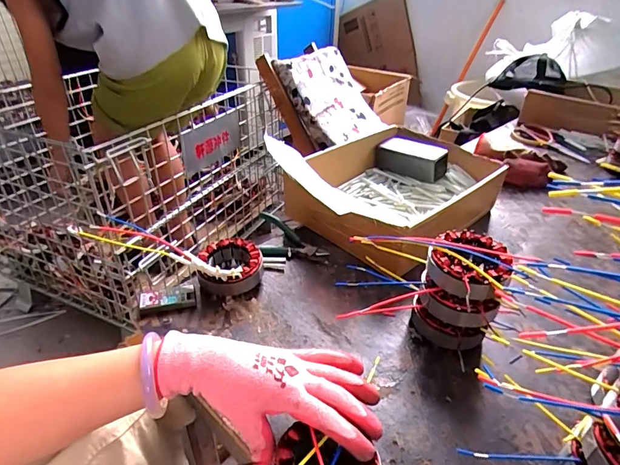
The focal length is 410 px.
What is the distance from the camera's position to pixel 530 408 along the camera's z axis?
422mm

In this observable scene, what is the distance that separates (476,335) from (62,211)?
108.6 centimetres

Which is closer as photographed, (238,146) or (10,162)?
(10,162)

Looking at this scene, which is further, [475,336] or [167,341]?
[475,336]

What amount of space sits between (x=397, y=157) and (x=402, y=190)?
63 millimetres

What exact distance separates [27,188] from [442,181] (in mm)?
1053

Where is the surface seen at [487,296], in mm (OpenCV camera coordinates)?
(183, 66, 423)

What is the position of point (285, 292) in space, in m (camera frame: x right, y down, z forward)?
(-0.033, 0.080, 0.547)

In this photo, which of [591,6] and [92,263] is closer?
[92,263]

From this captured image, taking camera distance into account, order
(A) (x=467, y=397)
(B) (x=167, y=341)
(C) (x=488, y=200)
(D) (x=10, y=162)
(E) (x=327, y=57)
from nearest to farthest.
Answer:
(B) (x=167, y=341)
(A) (x=467, y=397)
(C) (x=488, y=200)
(D) (x=10, y=162)
(E) (x=327, y=57)

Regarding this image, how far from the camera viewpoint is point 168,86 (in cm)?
89.0

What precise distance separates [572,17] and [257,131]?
3.576 feet

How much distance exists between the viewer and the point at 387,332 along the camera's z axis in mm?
501

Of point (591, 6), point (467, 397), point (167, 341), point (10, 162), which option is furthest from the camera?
point (591, 6)

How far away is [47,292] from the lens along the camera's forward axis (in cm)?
120.8

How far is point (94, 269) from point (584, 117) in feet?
4.348

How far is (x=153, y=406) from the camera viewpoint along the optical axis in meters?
0.341

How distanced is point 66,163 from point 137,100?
0.205m

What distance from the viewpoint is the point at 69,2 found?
0.878m

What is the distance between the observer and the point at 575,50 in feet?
4.066

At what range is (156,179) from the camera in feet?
3.263

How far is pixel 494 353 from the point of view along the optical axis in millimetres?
477

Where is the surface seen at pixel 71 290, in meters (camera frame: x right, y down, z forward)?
(-0.674, 0.164, 1.158)
